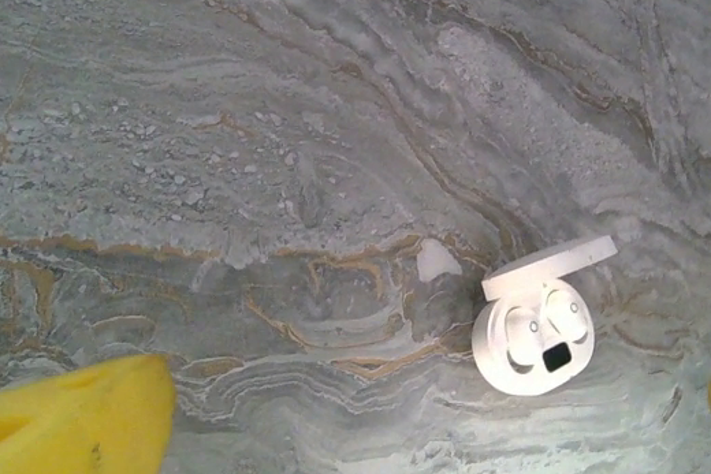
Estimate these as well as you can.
Q: Would the horizontal pixel coordinate of the centre be smaller than that of the lid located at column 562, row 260? Answer in JSON.
A: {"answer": "yes"}
Q: The earbud located at column 522, row 325 gets reached by a sideways scan starting at the image centre if the scan goes which way, right or left? Answer in JSON.
A: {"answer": "right"}
Q: If the gripper sweeps from the far left of the camera view to the far right, does it pass the lid before or after passing its current position? Answer in JSON.
A: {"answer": "after"}
